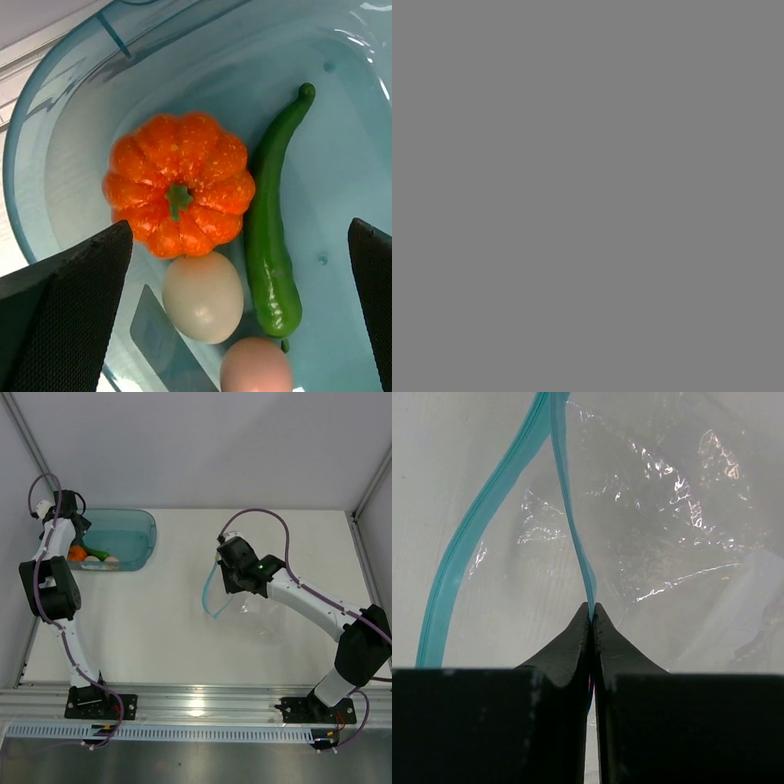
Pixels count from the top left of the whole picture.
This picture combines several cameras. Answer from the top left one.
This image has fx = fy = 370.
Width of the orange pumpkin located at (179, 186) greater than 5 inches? no
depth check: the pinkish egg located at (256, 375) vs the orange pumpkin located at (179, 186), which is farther pinkish egg
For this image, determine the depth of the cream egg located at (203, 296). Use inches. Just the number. 7.9
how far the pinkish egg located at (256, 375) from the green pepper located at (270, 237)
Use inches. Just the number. 3.3
